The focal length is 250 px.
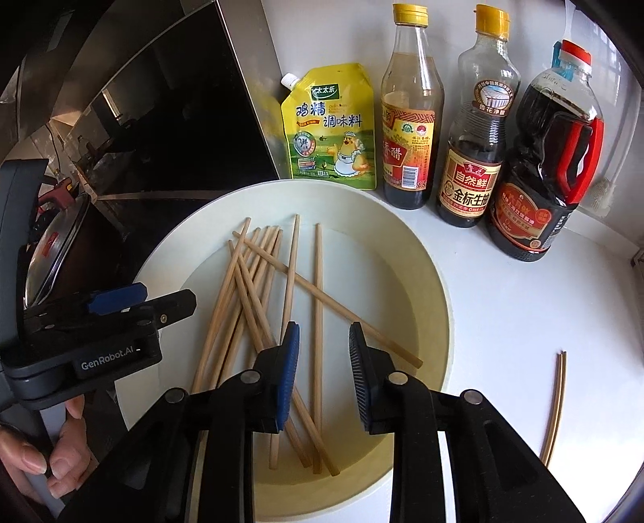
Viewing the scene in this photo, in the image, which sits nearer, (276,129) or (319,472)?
(319,472)

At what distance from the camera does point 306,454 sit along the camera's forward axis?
15.4 cm

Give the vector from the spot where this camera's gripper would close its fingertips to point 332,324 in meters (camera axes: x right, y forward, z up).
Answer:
(0.006, 0.080, -0.007)

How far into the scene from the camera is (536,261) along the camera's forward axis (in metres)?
0.23

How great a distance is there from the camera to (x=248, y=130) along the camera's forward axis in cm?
25.8

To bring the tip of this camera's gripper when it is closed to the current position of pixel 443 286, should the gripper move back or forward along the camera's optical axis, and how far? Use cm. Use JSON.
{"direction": "forward", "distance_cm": 2.0}

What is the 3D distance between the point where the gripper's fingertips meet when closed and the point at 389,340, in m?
0.07

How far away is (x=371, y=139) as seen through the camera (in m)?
0.28

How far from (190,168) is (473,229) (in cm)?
43.8

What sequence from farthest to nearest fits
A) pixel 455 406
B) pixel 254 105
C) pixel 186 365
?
1. pixel 254 105
2. pixel 186 365
3. pixel 455 406

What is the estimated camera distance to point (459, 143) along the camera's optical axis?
19.5 centimetres

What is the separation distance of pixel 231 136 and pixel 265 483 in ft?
1.24

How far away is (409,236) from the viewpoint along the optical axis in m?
0.18

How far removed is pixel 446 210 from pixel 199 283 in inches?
11.89

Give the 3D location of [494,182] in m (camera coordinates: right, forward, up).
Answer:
(0.184, 0.207, 0.099)

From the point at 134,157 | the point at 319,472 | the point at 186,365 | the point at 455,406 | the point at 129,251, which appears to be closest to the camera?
the point at 455,406

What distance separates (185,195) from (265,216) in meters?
0.26

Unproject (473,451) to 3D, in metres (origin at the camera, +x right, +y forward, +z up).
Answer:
(0.040, 0.044, -0.047)

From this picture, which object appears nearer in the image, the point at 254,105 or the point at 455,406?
the point at 455,406

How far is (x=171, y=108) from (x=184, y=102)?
1.32 inches

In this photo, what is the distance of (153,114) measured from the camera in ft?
0.84

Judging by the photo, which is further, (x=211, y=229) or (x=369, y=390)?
(x=211, y=229)

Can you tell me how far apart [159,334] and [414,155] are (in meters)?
0.34

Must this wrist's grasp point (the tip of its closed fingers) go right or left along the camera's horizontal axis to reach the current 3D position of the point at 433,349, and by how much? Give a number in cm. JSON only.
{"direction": "right", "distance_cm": 7.4}

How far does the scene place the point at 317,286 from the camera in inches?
8.96

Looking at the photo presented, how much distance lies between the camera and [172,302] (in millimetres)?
134

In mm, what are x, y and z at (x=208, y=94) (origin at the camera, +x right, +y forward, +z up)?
(-140, 218, 218)
